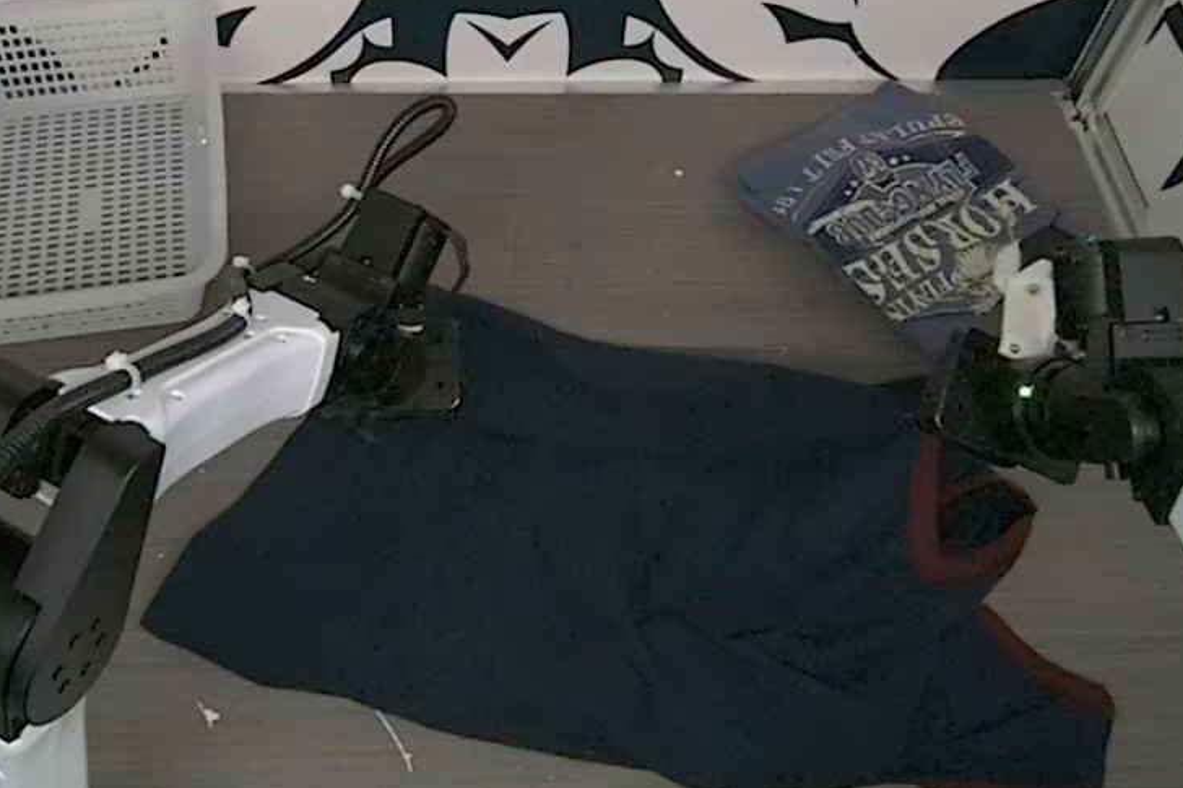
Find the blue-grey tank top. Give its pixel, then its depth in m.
(904, 192), 1.102 m
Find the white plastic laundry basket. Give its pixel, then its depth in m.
(62, 156), 1.170 m
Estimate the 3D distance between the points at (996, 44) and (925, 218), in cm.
26.6
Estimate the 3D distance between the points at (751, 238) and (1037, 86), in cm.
39.5
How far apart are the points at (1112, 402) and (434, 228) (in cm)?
39.5
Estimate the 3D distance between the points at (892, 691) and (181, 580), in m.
0.498
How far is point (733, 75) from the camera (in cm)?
128.9
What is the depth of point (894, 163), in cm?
112.0
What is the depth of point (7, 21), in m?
1.166
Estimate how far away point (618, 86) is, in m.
1.268
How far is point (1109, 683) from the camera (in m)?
0.859
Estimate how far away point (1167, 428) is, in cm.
56.5
